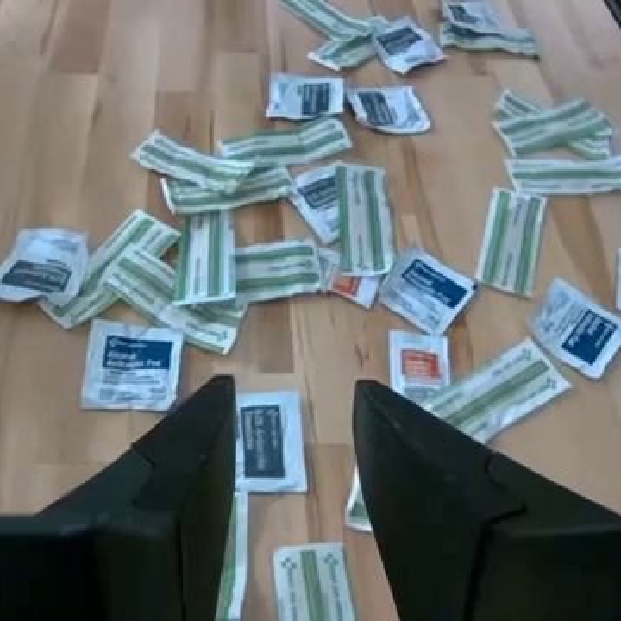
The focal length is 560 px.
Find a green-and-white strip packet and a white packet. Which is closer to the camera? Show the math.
Green-and-white strip packet: at (516, 209), depth ≈ 36.9 cm
White packet: at (133, 356), depth ≈ 30.0 cm
Depths: 30.0 < 36.9
Closer to the camera: white packet
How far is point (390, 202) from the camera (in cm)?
36.7
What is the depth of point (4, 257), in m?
0.33
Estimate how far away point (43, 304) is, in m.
0.31
